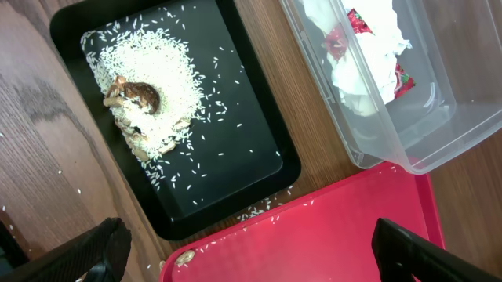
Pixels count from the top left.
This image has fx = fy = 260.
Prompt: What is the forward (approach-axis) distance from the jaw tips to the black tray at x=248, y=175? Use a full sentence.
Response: The forward distance from the fingertips along the tool axis to the black tray at x=248, y=175 is 8.5 in.

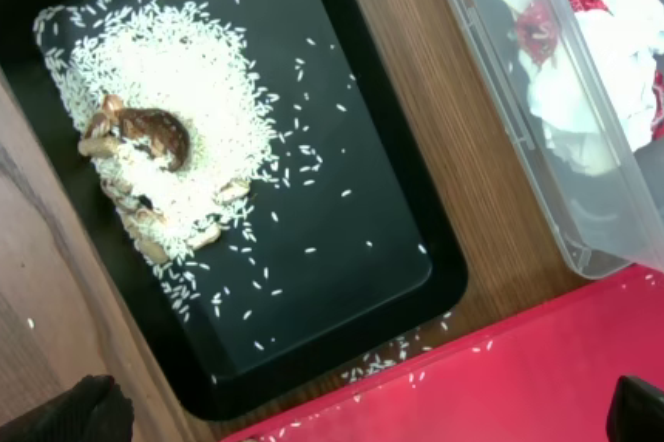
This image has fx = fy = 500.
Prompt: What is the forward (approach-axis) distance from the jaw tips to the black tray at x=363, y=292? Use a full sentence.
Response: The forward distance from the fingertips along the tool axis to the black tray at x=363, y=292 is 8.4 in.

